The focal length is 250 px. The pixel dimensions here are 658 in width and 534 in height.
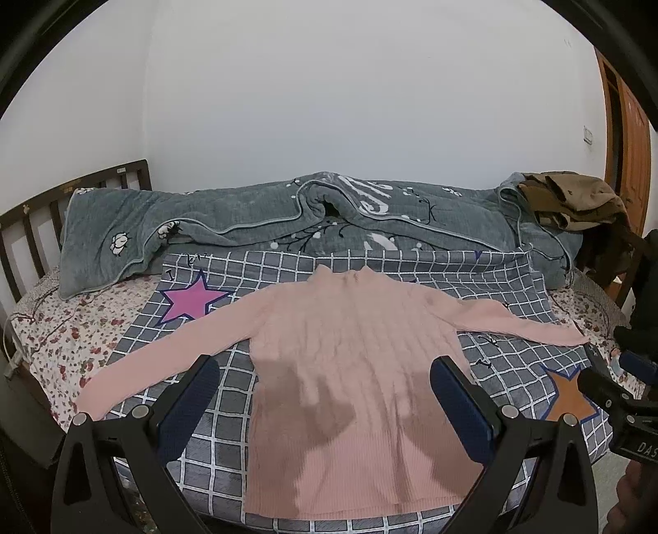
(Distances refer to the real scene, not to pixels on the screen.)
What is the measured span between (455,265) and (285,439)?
22.03 inches

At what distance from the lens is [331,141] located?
2.785ft

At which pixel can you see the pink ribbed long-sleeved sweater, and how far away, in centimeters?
[353,361], 36.8 centimeters

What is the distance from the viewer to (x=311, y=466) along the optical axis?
23.7cm

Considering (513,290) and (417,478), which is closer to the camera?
(417,478)

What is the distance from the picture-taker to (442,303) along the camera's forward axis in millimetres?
507

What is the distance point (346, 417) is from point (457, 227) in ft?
1.89

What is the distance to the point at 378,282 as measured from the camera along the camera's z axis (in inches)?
22.13

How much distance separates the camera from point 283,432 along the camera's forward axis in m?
0.27

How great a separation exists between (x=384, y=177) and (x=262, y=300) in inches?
27.56

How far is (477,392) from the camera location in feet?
0.25

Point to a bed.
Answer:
(49, 329)

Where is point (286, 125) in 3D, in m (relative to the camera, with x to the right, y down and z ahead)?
(-0.149, -0.614, 0.823)

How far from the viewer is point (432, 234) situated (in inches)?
24.31

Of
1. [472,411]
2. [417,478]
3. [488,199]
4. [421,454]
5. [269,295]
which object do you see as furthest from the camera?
[488,199]

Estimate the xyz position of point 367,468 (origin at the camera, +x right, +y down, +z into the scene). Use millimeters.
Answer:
(49, 211, 234)

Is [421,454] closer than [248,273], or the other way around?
[421,454]

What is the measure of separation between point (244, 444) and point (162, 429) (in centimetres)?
25.7

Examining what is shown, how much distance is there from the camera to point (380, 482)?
22.1cm
